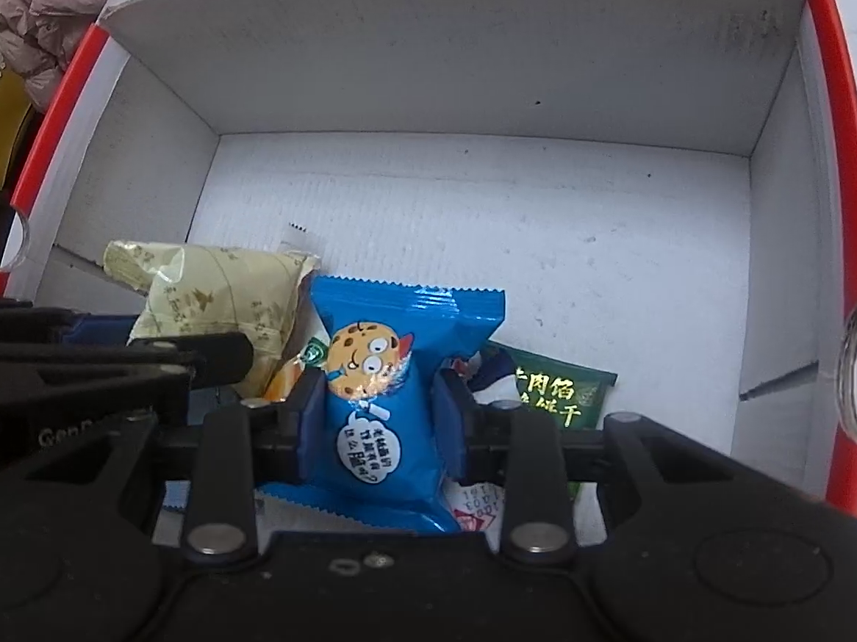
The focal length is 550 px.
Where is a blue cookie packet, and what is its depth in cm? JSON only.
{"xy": [377, 471], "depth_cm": 13.3}
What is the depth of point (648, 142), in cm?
20.8
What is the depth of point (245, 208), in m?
0.28
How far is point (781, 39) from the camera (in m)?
0.13
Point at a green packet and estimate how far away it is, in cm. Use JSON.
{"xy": [569, 391], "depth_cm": 18.1}
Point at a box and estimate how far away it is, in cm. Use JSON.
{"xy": [618, 129], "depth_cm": 20.6}
